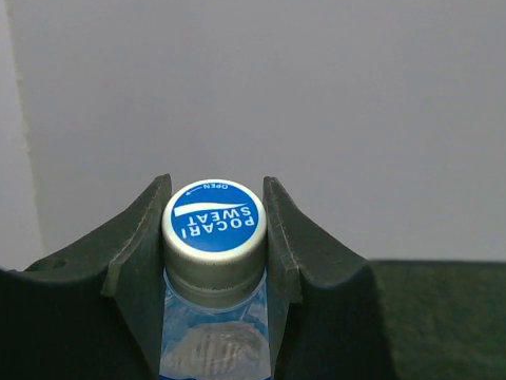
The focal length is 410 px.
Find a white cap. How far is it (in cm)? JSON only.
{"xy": [214, 222], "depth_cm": 11.4}
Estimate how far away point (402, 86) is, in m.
0.311
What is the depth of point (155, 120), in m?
0.374
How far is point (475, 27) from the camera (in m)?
0.286
